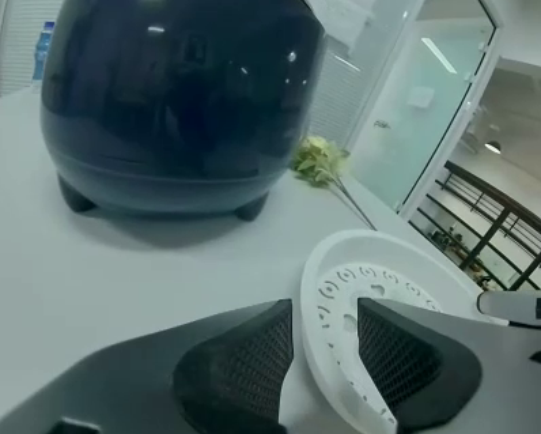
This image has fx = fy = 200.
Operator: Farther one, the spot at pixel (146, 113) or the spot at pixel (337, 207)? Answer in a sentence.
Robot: Out of the spot at pixel (146, 113) and the spot at pixel (337, 207), the one further from the camera is the spot at pixel (337, 207).
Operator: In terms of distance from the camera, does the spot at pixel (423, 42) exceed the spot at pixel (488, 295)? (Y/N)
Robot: Y
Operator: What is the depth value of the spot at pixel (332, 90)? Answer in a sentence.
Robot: As far as I can tell, the spot at pixel (332, 90) is 99.1 cm from the camera.
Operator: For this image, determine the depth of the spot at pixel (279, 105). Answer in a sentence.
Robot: Looking through the camera, the spot at pixel (279, 105) is about 14.9 cm away.
